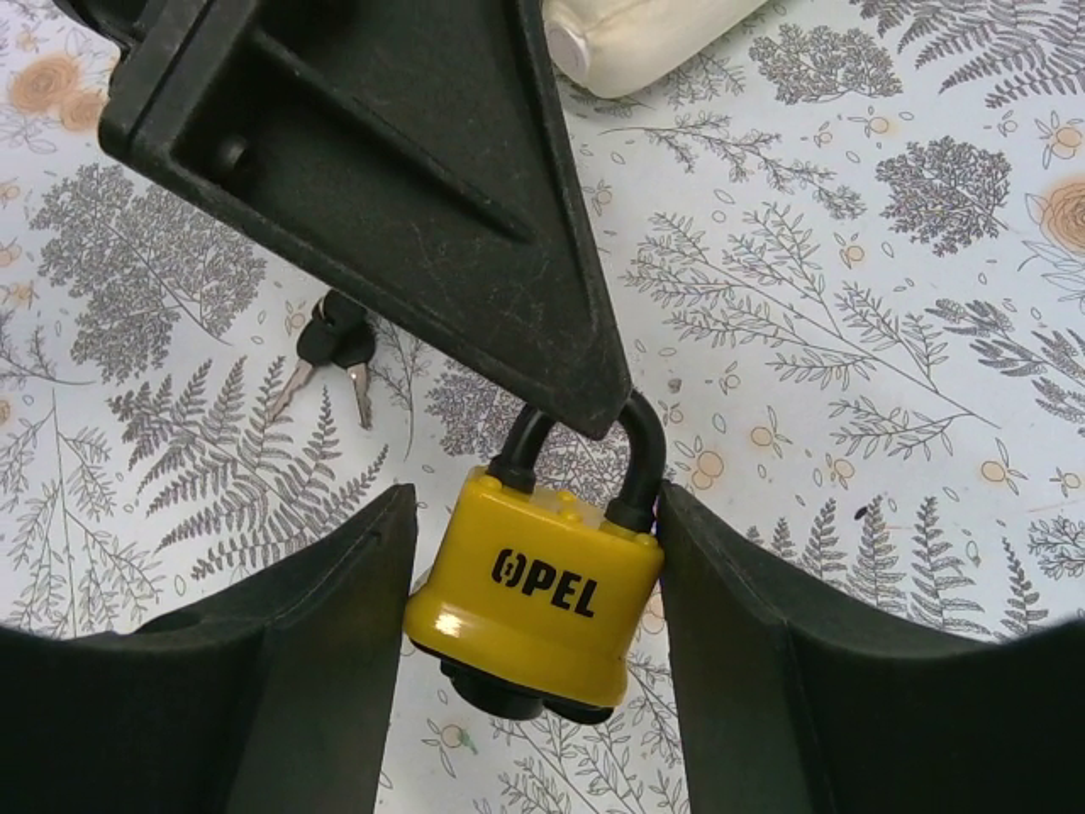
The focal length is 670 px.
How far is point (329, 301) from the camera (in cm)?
29.6
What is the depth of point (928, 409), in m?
0.268
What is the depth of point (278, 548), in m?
0.283
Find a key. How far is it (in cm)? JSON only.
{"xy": [336, 314], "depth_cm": 29.6}
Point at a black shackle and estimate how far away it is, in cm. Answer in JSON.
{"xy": [631, 509], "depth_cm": 13.6}
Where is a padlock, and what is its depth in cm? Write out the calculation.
Location: (533, 597)
Edge pixels: (451, 520), (656, 580)
Span in pixels = sqrt((656 - 451)^2 + (580 - 520)^2) = 214 px
Actual span: about 4.2 cm
Depth = focal length * actual span / span in pixels = 670 * 4.2 / 214 = 13.1 cm
